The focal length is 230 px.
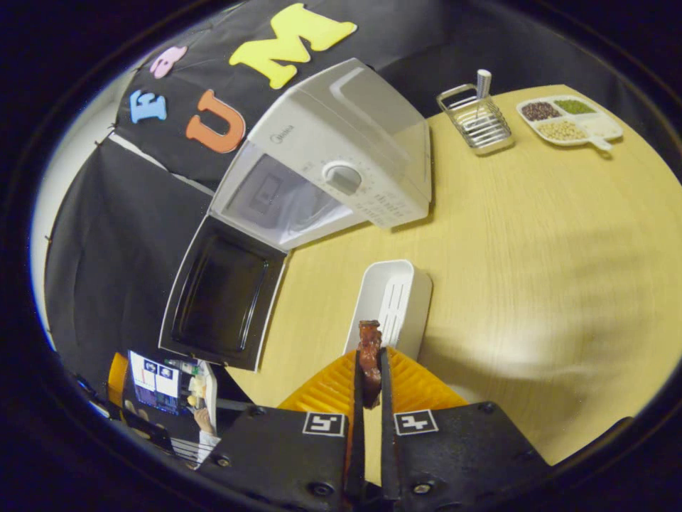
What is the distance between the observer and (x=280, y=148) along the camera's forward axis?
0.222 meters

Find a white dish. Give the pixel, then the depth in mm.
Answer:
(391, 303), 268 mm

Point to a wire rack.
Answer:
[477, 117]

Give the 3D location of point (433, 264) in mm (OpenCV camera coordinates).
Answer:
(115, 12, 265)

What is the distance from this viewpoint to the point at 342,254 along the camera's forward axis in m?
0.429

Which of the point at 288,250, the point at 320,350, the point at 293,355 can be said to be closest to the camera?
the point at 320,350

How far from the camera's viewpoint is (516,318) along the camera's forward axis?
15.7 cm

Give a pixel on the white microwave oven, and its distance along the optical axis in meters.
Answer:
(345, 170), 0.234 meters

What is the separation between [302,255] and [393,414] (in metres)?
0.496

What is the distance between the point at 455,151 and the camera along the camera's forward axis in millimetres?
319

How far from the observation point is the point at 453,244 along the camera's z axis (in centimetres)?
25.5

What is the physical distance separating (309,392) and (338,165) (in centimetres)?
23.5

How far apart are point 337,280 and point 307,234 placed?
161 mm

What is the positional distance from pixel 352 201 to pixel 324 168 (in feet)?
0.210

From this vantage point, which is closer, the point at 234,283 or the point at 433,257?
the point at 433,257

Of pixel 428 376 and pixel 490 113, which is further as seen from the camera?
pixel 490 113

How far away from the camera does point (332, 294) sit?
1.298 feet

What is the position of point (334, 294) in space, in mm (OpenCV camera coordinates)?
(-12, 75, 390)

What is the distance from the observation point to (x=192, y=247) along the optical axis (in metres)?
0.415

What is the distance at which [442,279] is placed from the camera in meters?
0.246
